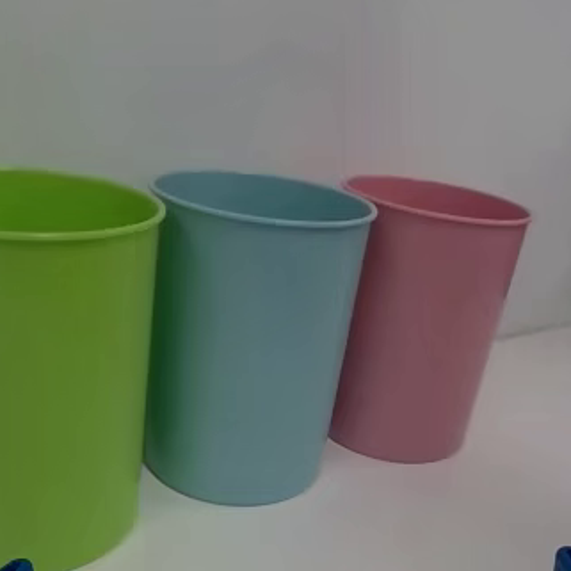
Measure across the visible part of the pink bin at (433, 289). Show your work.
True size ≈ 25.8 cm
Opposite edges: (422, 461), (438, 184)
Size in pixels = √((438 - 422)² + (461 - 184)²) = 277 px
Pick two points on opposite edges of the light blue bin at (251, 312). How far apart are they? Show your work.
True size ≈ 26.8 cm
Opposite edges: (254, 505), (264, 176)
Size in pixels = √((264 - 254)² + (505 - 176)²) = 329 px
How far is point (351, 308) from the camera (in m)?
0.546
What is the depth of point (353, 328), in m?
0.592
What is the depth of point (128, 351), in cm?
41.6
